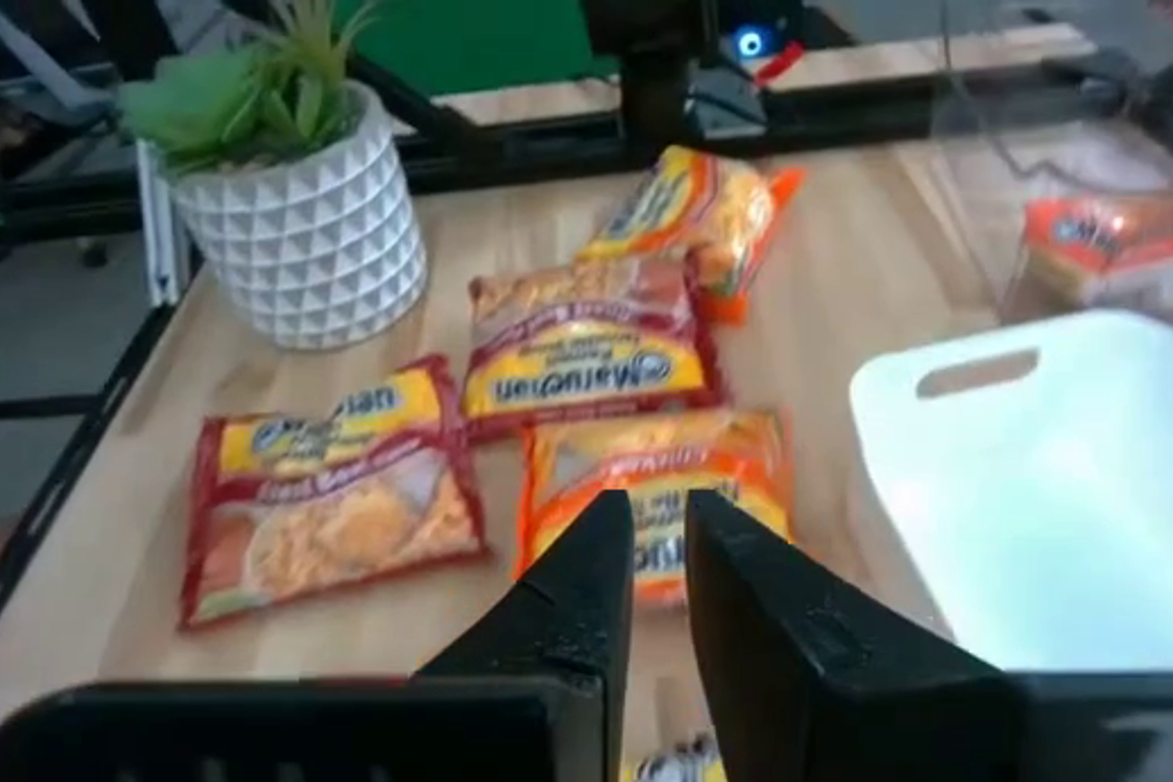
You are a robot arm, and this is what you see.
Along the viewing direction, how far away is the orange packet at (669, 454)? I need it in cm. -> About 33.7 centimeters.
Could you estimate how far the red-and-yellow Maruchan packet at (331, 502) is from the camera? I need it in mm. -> About 341 millimeters.
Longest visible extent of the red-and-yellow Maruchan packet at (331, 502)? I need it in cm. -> About 13.6 centimeters.
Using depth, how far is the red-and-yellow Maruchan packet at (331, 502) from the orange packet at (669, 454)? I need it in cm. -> About 15.7 centimeters.
